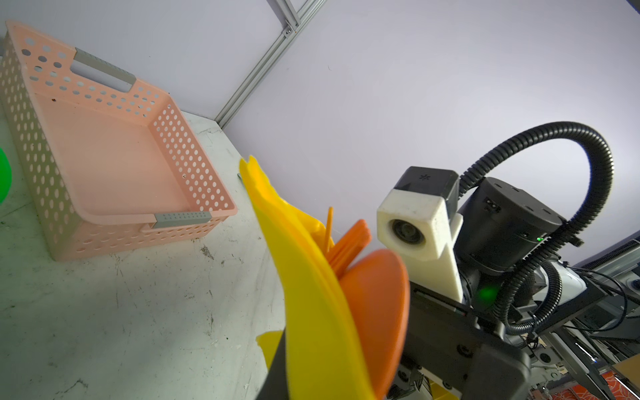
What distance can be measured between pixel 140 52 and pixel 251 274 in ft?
1.638

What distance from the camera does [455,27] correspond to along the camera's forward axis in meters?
0.602

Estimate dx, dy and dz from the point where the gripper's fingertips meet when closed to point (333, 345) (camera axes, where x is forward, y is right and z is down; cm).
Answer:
(-4.1, 0.5, -1.8)

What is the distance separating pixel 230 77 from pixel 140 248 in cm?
58.4

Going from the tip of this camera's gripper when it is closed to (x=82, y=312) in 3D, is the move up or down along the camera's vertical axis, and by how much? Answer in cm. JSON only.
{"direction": "down", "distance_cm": 5.8}

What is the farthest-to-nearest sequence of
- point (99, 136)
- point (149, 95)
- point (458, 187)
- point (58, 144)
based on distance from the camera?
point (149, 95) > point (99, 136) > point (58, 144) > point (458, 187)

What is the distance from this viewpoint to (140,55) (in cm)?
48.5

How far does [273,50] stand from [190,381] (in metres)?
0.797

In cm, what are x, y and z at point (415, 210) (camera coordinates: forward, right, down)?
(11.0, 5.0, 0.6)

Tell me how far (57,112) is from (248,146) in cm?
50.3

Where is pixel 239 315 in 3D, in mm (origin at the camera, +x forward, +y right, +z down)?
(363, -120, 178)

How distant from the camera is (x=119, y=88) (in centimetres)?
40.7

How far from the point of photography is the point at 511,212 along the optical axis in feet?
0.514

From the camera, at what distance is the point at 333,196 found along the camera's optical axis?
74.6 cm

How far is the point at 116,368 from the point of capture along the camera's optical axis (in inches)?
8.64

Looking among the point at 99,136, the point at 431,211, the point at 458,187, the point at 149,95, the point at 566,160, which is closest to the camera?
the point at 431,211

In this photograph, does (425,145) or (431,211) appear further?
(425,145)

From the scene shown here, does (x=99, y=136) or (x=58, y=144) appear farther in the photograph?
(x=99, y=136)

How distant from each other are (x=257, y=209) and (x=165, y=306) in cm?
30.8

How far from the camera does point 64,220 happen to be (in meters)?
0.219

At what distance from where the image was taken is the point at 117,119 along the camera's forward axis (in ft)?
1.382

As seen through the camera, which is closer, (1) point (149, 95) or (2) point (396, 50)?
(1) point (149, 95)

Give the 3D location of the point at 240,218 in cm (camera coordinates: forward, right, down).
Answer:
(52.5, -17.2, 4.7)

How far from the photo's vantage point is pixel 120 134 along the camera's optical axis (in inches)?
15.92

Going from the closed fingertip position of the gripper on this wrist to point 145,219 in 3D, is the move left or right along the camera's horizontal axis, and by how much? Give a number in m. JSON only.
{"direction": "left", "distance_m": 0.184}

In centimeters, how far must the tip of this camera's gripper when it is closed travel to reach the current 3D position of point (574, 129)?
16.2

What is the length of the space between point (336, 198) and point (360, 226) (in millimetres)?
669
